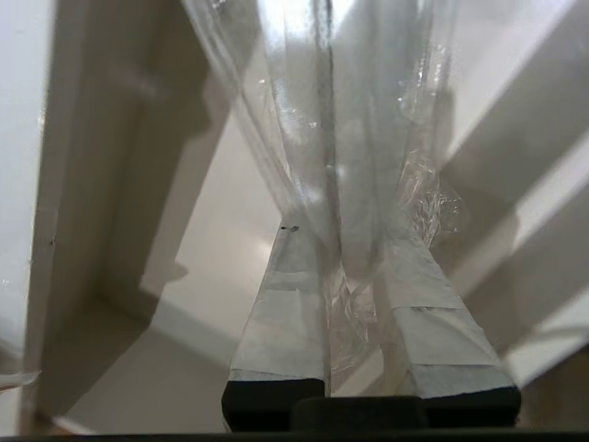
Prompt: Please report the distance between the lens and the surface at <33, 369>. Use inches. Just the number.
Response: 11.7

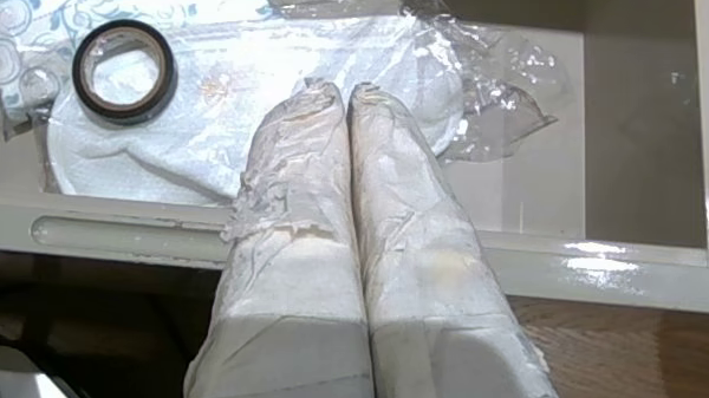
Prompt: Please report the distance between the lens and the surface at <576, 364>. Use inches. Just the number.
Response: 37.0

